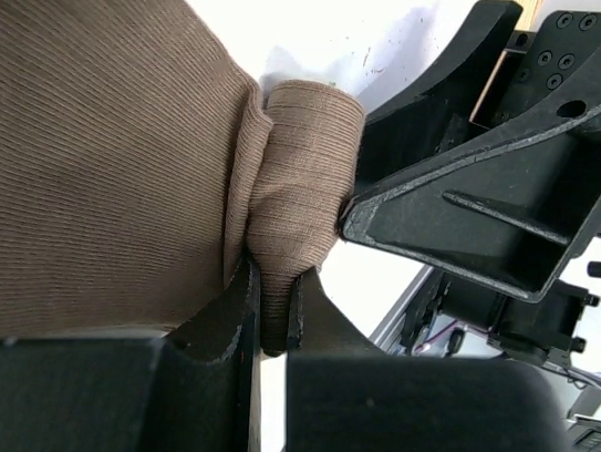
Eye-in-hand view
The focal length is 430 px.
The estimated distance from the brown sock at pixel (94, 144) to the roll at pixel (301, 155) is 5.7 centimeters.
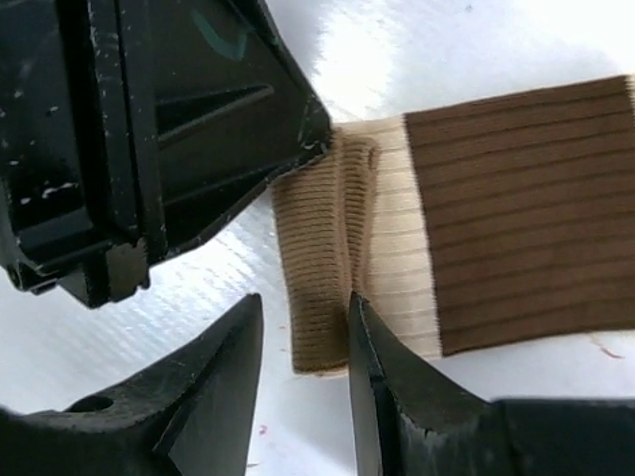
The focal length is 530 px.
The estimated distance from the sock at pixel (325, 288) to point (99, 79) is 9.8 centimeters.
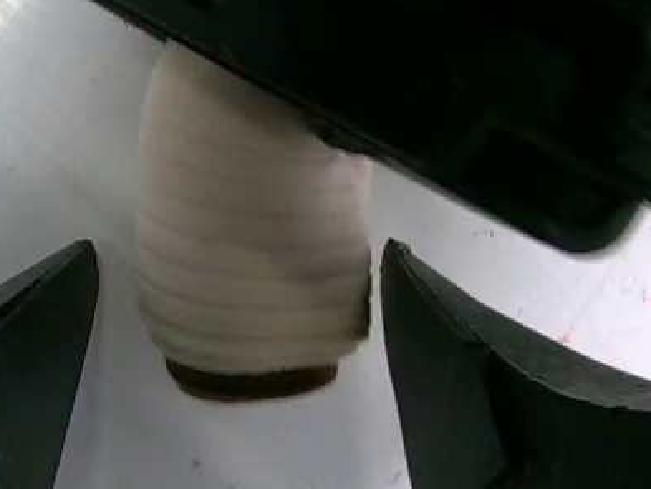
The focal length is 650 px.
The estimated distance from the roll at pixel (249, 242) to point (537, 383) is 6.2 centimeters.
